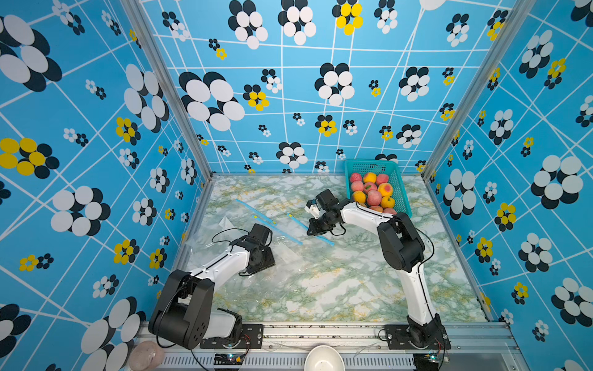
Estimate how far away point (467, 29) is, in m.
0.76
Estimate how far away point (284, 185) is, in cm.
118.6
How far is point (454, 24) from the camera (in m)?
0.75
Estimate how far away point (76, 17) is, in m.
0.55
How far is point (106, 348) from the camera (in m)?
0.64
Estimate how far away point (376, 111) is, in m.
0.99
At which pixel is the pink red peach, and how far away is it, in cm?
(374, 197), 104.8 cm
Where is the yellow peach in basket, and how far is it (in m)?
(370, 177), 1.142 m
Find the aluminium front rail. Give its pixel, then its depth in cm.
(287, 346), 73.7 cm
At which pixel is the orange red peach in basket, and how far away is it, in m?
(385, 189), 1.081 m
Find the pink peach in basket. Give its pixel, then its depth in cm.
(356, 185), 110.6 cm
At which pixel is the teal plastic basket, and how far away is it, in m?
(401, 195), 1.022 m
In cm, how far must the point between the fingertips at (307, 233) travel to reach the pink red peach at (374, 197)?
35.1
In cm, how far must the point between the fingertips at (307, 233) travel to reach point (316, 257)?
11.2
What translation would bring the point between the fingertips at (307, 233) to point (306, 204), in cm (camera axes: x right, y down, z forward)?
-0.4, -12.6, -2.4
